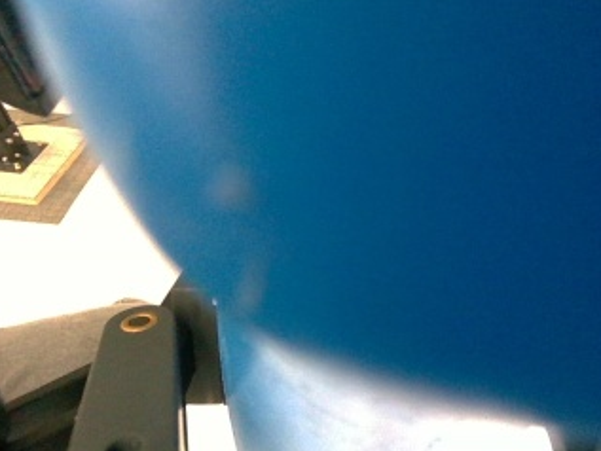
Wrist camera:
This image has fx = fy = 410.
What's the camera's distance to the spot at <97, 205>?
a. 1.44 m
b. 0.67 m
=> a. 1.44 m
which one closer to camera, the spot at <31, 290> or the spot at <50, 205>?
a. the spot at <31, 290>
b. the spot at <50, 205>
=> a. the spot at <31, 290>
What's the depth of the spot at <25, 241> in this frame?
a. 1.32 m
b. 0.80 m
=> a. 1.32 m
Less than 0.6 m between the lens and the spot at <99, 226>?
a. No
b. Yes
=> a. No
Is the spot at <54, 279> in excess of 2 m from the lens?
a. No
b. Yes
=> a. No
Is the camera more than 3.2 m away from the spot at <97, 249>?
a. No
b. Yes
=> a. No
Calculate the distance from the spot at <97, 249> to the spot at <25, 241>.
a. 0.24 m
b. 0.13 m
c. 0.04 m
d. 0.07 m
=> a. 0.24 m
